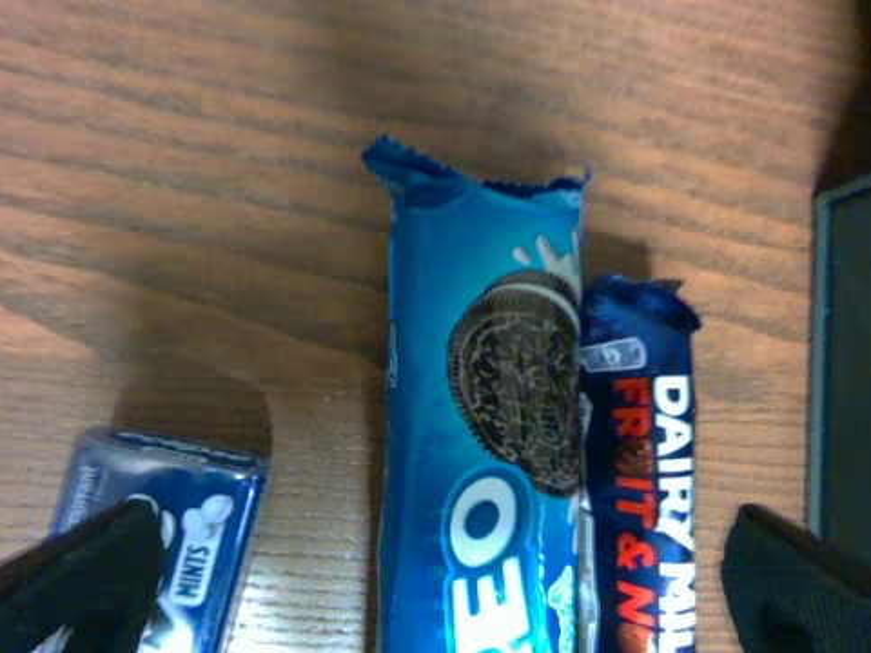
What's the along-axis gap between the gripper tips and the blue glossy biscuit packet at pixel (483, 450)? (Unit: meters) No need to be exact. Something like 0.02 m.
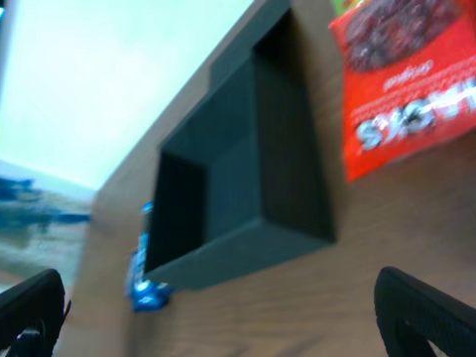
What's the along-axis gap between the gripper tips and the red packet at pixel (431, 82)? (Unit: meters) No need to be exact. Something like 0.14 m.
